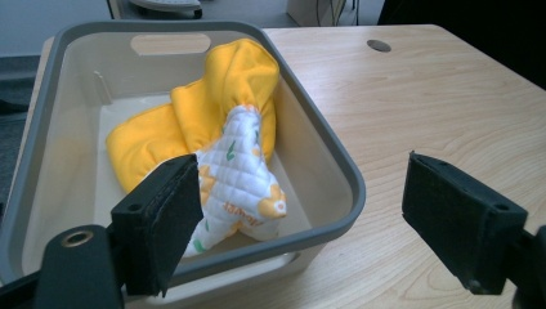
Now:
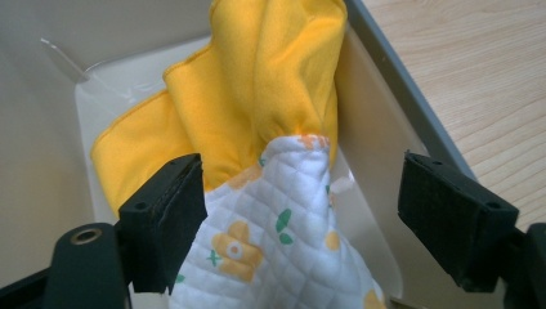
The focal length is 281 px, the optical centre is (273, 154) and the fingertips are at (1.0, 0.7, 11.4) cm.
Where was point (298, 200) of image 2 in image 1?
[240, 134]
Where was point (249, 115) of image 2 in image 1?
[219, 104]
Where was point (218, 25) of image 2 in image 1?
[209, 63]
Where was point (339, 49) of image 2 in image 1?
[273, 83]
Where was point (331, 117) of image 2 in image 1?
[269, 126]
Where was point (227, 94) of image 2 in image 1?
[208, 100]
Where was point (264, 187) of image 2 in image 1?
[223, 140]
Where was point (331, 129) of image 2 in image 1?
[269, 134]
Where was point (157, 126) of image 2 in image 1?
[159, 123]
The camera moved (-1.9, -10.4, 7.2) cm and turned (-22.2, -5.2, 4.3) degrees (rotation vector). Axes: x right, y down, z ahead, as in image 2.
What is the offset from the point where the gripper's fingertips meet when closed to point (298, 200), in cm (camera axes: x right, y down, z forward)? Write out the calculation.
Same point in image 1: (240, 134)
Lens distortion: small
With the camera's turn undone = (240, 134) rotated by (22.2, 5.2, -4.3) degrees = (258, 18)
Shift in y = 18 - 200 = -182 px
Pixels from centre = 18 - 154 = -136 px
Depth = (focal length × move down - pixels from centre × move ahead) / shift = (281 × (-10.4) - (-136) × 7.2) / (-182) = (-2922.4 - (-979.2)) / (-182) = -1943.2 / (-182) = 10.7 cm
Right of the camera = (x - centre x) × depth / focal length = (298 - 273) × 10.7 / 281 = 1.0 cm
Down from the camera = (y - centre y) × depth / focal length = (200 - 154) × 10.7 / 281 = 1.8 cm
Offset = (right, down, depth) - fingertips = (1.0, 1.8, 10.7) - (1.0, 0.7, 11.4) = (0.0, 1.1, -0.7) cm
If I closed now, would that point be between the fingertips? yes
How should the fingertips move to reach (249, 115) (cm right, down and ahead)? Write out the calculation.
Same point in image 1: (219, 104)
Lens distortion: small
With the camera's turn undone = (219, 104) rotated by (22.2, 5.2, -4.3) degrees = (230, -17)
Shift in y = -17 - 115 = -132 px
Pixels from centre = -17 - 154 = -171 px
Depth = (focal length × move down - pixels from centre × move ahead) / shift = (281 × (-10.4) - (-171) × 7.2) / (-132) = (-2922.4 - (-1231.2)) / (-132) = -1691.2 / (-132) = 12.8 cm
Right of the camera = (x - centre x) × depth / focal length = (249 - 273) × 12.8 / 281 = -1.1 cm
Down from the camera = (y - centre y) × depth / focal length = (115 - 154) × 12.8 / 281 = -1.8 cm
Offset = (right, down, depth) - fingertips = (-1.1, -1.8, 12.8) - (1.0, 0.7, 11.4) = (-2.1, -2.5, 1.4) cm
If I closed now, would that point be between the fingertips? no
